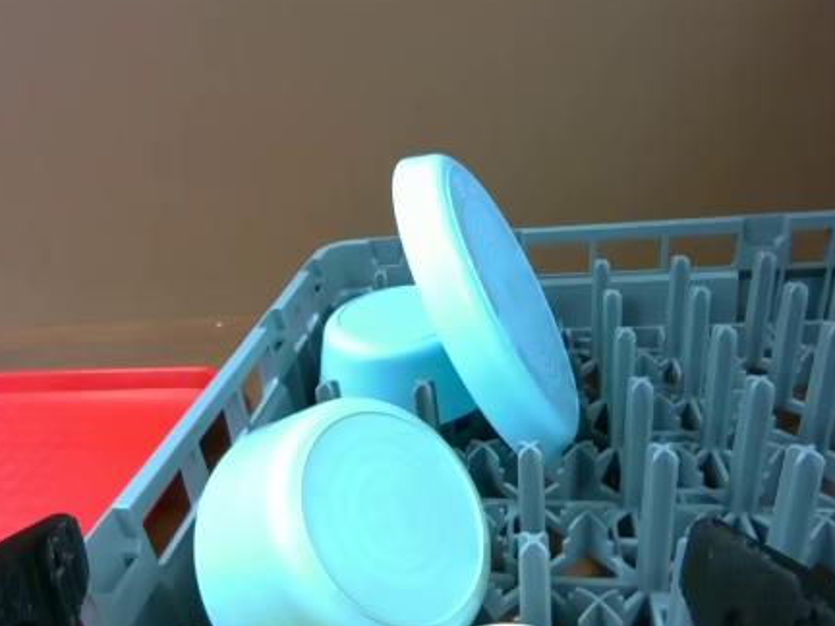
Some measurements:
(1) Find the left/right offset of the cream bowl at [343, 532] relative to the tips of the gripper. Answer in cm. Return JSON. Count right as positive.
Solution: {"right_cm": -1.5}
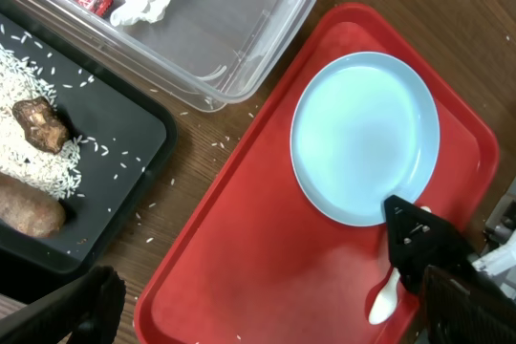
(2) Find the left/right offset of the black tray at [118, 192] relative to the tips of the gripper. Answer in cm. Return JSON. Use signs: + is right.
Solution: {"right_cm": -13.9}
